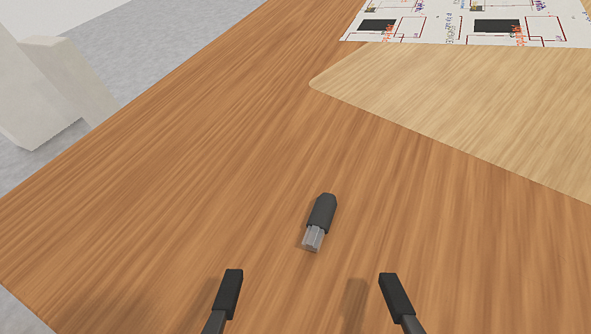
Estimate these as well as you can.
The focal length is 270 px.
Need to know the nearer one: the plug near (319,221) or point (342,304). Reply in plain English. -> The nearer one is point (342,304).
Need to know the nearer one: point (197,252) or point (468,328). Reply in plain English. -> The nearer one is point (468,328).
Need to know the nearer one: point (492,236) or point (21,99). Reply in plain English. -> The nearer one is point (492,236).
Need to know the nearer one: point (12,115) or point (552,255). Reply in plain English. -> The nearer one is point (552,255).
